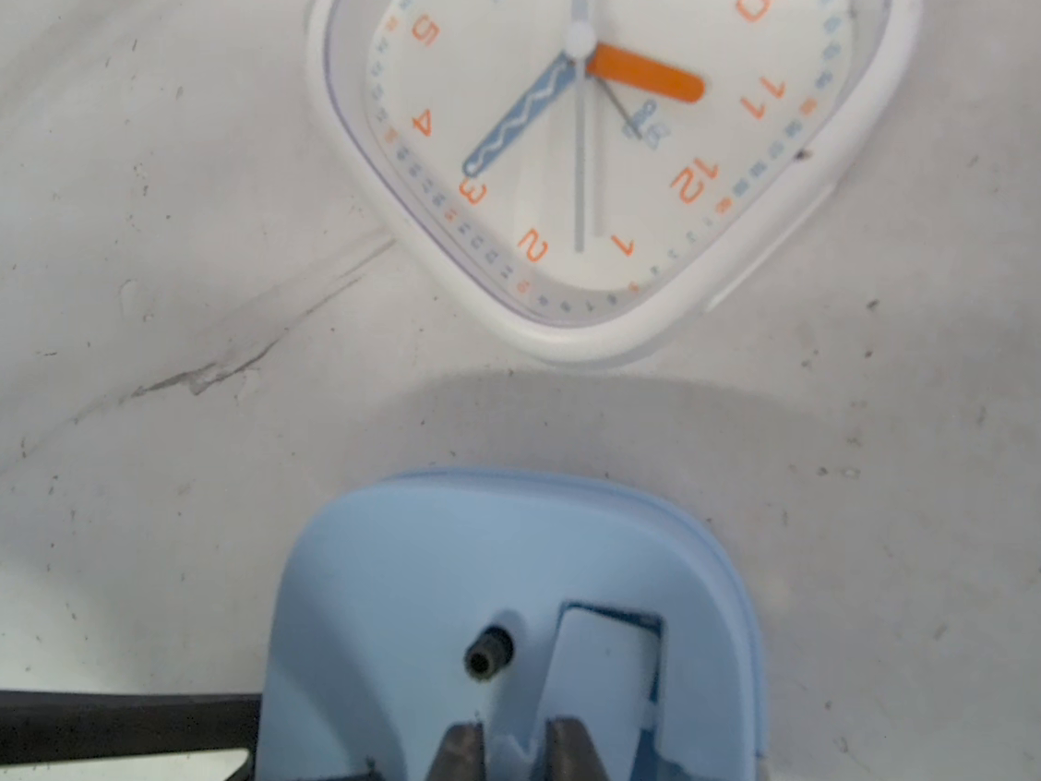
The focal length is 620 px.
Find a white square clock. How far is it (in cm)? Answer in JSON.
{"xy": [609, 51], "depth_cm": 11.1}
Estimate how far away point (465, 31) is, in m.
0.12
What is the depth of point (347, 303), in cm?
16.6
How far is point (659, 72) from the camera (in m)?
0.11
